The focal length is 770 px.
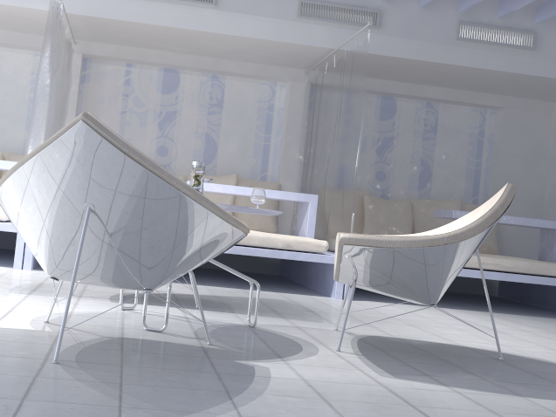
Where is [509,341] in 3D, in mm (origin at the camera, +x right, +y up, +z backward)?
(1189, -686, -4100)

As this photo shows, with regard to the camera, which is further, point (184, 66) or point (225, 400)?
point (184, 66)

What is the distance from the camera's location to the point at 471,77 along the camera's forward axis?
718 cm

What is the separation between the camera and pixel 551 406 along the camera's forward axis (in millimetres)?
2491

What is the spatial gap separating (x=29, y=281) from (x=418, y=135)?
4.69 metres

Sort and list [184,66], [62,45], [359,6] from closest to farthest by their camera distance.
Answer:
1. [62,45]
2. [359,6]
3. [184,66]

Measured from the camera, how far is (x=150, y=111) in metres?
7.42

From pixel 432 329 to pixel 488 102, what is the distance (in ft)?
13.7

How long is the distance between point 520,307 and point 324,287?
191 cm

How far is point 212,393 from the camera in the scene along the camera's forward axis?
2.11 metres

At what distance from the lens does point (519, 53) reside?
270 inches

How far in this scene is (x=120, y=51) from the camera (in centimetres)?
718

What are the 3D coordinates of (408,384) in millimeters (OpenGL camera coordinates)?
(423, -574, -2577)

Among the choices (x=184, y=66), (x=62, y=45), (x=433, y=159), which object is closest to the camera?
(x=62, y=45)

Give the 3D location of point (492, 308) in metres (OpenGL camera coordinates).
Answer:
(1.68, -0.78, -6.22)

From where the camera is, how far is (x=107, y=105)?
7344 millimetres

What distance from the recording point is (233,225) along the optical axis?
2.59 metres

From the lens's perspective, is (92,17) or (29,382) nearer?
(29,382)

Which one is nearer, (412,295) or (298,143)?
(412,295)

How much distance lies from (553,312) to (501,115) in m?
2.34

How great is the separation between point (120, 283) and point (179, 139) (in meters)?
5.03

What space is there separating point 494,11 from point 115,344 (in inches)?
207

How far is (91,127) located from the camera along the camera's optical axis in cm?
228
